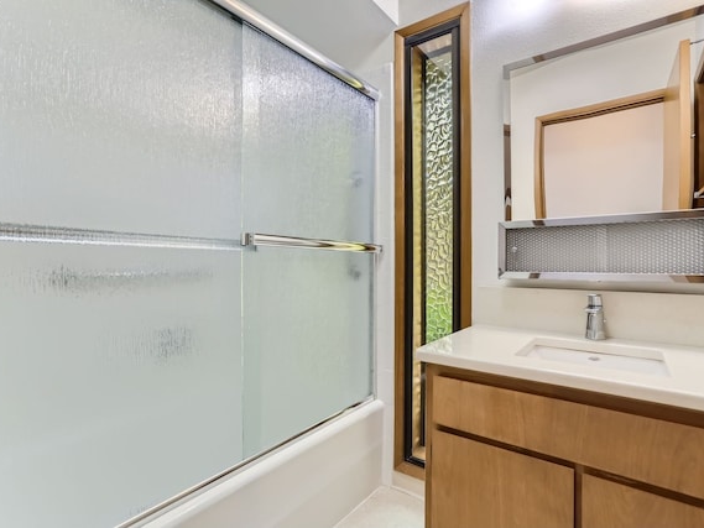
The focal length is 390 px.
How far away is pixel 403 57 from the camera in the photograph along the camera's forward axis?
1714mm

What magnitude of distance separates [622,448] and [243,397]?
3.35 feet

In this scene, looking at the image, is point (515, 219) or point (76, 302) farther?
point (515, 219)

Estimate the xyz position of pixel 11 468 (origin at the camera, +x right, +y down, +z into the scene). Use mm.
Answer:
(-753, 452, 833)

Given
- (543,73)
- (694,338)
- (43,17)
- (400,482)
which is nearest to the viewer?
(43,17)

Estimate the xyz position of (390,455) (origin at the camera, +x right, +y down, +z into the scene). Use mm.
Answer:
(168, 849, 1727)

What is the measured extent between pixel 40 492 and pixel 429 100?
1.84 m

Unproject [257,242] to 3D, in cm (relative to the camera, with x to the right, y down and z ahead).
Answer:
(-31, -7, 126)

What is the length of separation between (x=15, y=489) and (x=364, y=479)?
1196 millimetres

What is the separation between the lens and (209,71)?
1157 millimetres

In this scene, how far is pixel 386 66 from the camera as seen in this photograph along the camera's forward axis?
5.76 feet

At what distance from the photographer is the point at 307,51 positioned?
1.42 metres

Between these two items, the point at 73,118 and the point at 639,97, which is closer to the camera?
the point at 73,118

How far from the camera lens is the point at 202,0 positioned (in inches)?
44.0

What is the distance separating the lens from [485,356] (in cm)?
102

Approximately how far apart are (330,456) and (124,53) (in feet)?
4.77

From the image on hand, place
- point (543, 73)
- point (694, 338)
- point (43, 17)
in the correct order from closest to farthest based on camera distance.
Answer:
1. point (43, 17)
2. point (694, 338)
3. point (543, 73)

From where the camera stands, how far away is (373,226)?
1.78 metres

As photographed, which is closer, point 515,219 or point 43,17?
point 43,17

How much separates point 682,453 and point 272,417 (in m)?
1.10

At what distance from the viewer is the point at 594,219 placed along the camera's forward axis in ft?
4.16

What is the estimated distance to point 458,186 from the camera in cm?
158

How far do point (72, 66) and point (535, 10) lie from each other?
1.47m
